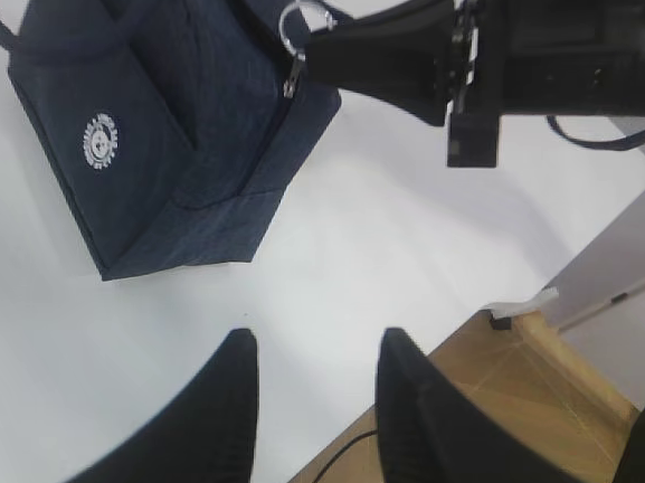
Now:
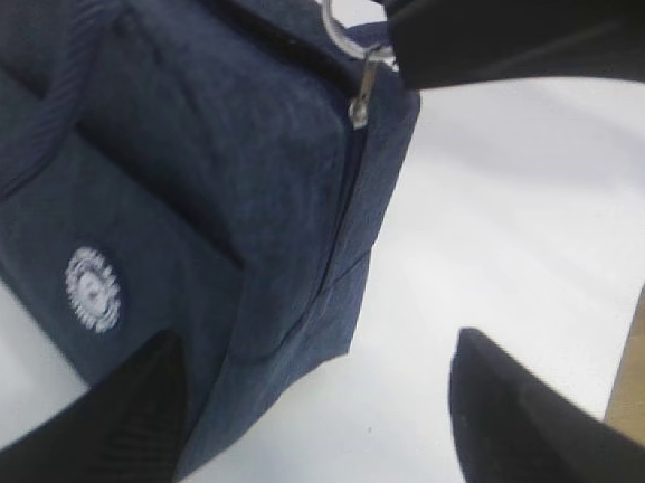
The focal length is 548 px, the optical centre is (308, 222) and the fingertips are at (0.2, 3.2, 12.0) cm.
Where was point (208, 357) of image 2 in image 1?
[158, 199]
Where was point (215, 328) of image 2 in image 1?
[167, 182]
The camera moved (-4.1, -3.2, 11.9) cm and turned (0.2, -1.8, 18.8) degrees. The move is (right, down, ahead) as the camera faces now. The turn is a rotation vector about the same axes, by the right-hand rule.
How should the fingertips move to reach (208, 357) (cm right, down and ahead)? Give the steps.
Same point in image 1: (158, 199)
Lens distortion: small
With the camera's turn undone = (158, 199) rotated by (-0.2, 1.8, -18.8) degrees = (177, 247)
Shift in y = 247 - 357 = -110 px
Pixels from centre = 247 - 222 = 25 px
Depth = (focal length * move down - pixels from centre * move ahead) / shift = (548 * (-3.2) - 25 * 11.9) / (-110) = (-1753.6 - 297.5) / (-110) = -2051.1 / (-110) = 18.6 cm
Right of the camera = (x - centre x) * depth / focal length = (208 - 308) * 18.6 / 548 = -3.4 cm
Down from the camera = (y - centre y) * depth / focal length = (357 - 222) * 18.6 / 548 = 4.6 cm
From the fingertips = (right, down, depth) - fingertips = (-3.4, 4.6, 18.6) - (0.2, 3.2, 12.0) = (-3.6, 1.4, 6.6) cm
Is that point where the fingertips would close? no
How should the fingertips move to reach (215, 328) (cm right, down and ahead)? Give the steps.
Same point in image 1: (167, 182)
Lens distortion: small
With the camera's turn undone = (167, 182) rotated by (-0.2, 1.8, -18.8) degrees = (180, 229)
Shift in y = 229 - 328 = -99 px
Pixels from centre = 229 - 222 = 7 px
Depth = (focal length * move down - pixels from centre * move ahead) / shift = (548 * (-3.2) - 7 * 11.9) / (-99) = (-1753.6 - 83.3) / (-99) = -1836.9 / (-99) = 18.6 cm
Right of the camera = (x - centre x) * depth / focal length = (215 - 308) * 18.6 / 548 = -3.2 cm
Down from the camera = (y - centre y) * depth / focal length = (328 - 222) * 18.6 / 548 = 3.6 cm
From the fingertips = (right, down, depth) - fingertips = (-3.2, 3.6, 18.6) - (0.2, 3.2, 12.0) = (-3.4, 0.4, 6.6) cm
Is that point where the fingertips would close? no
